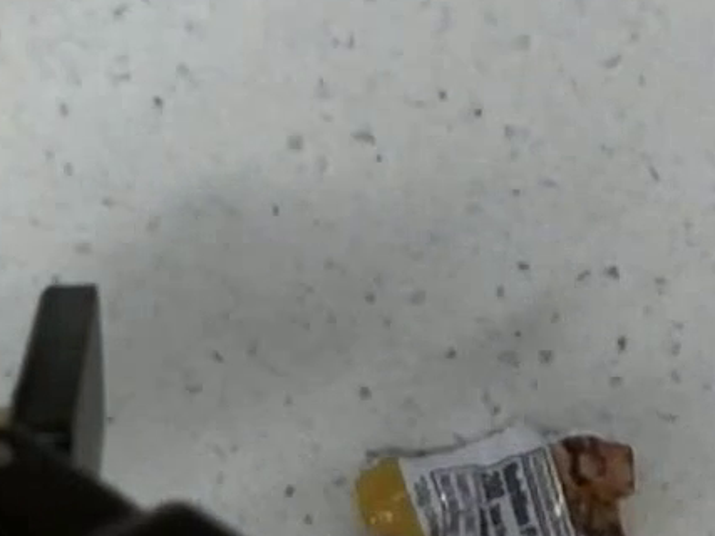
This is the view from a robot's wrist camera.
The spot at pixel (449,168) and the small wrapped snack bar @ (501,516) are 64 millimeters apart.
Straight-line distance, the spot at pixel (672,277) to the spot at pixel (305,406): 71 millimeters.
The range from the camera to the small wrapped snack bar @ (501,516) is 229 millimeters.
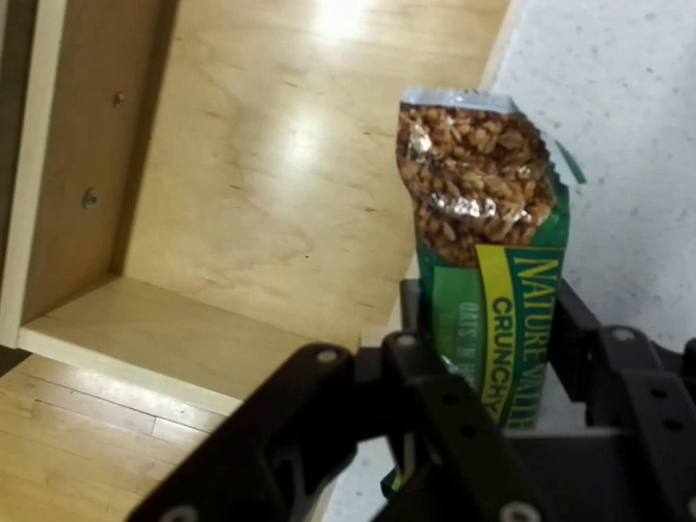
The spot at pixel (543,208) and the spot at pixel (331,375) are 67 millimeters apart.
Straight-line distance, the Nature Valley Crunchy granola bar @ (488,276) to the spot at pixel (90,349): 243 millimeters.
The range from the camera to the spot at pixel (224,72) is 331 millimeters.
